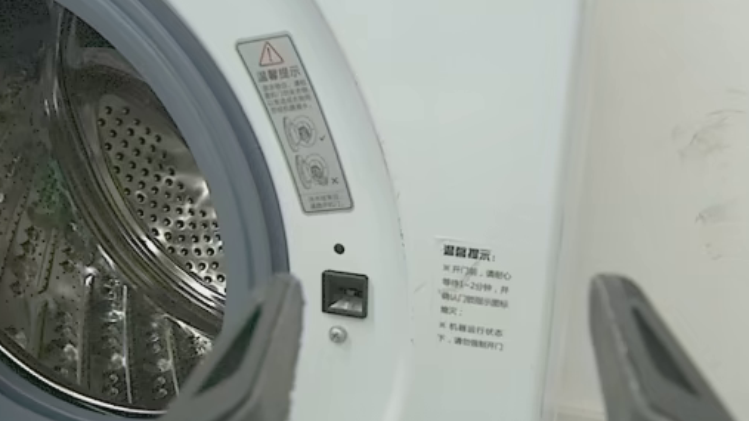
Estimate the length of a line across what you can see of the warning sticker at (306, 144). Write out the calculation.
Physical size: about 8.2 cm
Endpoints: (262, 37), (334, 210)
Size in pixels = sqrt((334 - 262)^2 + (210 - 37)^2) = 187 px
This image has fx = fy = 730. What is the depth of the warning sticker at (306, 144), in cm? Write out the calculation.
Distance from the camera = focal length * physical size / size in pixels = 730 * 8.2 / 187 = 32.0 cm
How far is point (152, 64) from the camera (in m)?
0.328
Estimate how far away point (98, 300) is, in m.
0.753
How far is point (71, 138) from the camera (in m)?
0.801
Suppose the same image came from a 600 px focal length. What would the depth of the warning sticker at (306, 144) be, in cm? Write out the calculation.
Distance from the camera = focal length * physical size / size in pixels = 600 * 8.2 / 187 = 26.3 cm
